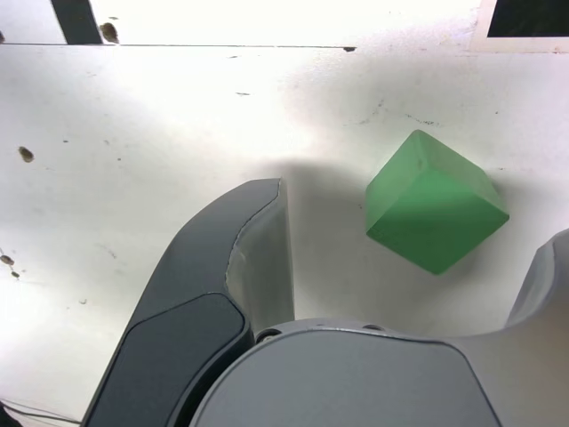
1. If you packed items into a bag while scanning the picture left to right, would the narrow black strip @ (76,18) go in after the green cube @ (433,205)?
No
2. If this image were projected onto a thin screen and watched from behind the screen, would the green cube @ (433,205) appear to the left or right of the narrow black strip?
Left
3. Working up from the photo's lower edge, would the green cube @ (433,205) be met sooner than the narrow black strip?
Yes
